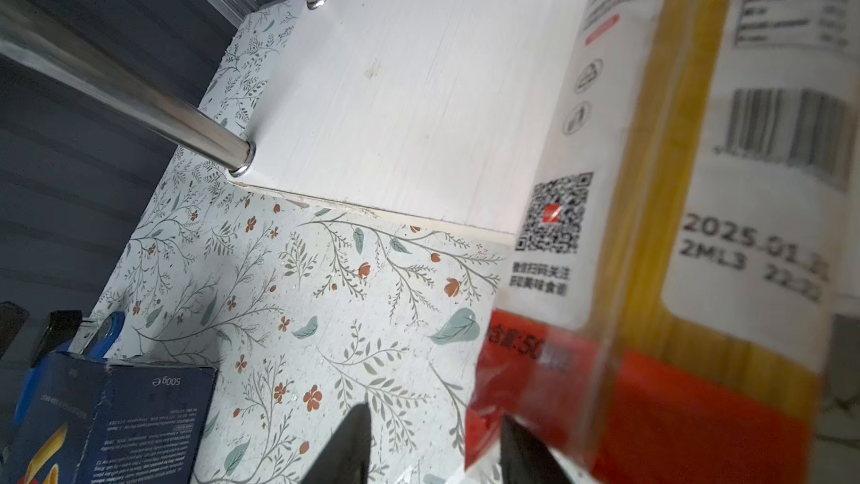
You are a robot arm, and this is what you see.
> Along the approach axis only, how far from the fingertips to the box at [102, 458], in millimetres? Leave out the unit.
70
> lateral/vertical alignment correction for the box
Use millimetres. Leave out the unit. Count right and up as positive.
(-225, -133)
